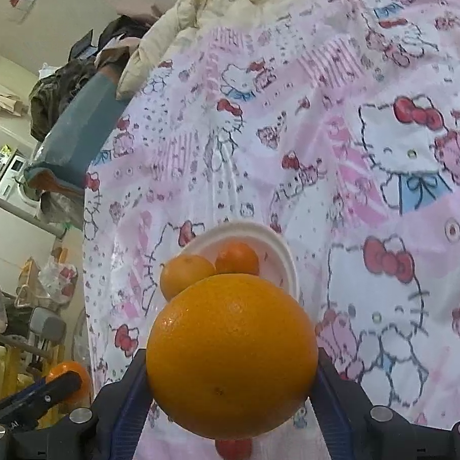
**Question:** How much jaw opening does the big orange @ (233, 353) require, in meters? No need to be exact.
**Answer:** about 0.06 m

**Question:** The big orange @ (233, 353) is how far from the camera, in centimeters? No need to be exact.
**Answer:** about 9 cm

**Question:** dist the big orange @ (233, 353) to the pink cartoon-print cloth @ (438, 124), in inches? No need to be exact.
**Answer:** about 11 in

